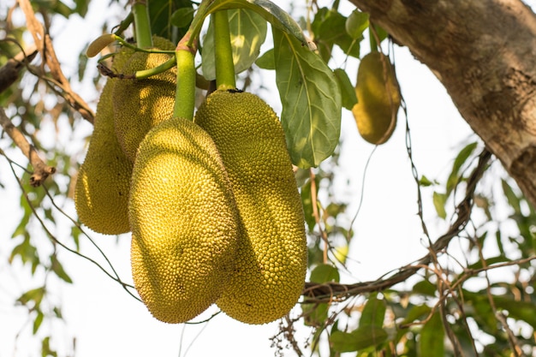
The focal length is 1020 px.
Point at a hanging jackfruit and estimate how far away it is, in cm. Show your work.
Location: (259, 206)
Edges: (242, 93), (275, 319)
Size in pixels = sqrt((275 - 242)^2 + (319 - 93)^2) = 228 px
Real size: about 31.8 cm
Distance from the camera = focal length * real size / size in pixels = 1020 * 31.8 / 228 = 142.3 cm
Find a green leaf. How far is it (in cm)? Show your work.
Location: (306, 102)
Edges: (286, 33), (318, 163)
Size in pixels = sqrt((318 - 286)^2 + (163 - 33)^2) = 134 px
Real size: about 21.5 cm
Distance from the camera = focal length * real size / size in pixels = 1020 * 21.5 / 134 = 163.7 cm
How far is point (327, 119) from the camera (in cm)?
160.8
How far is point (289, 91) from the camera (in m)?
1.669
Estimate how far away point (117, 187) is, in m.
1.568
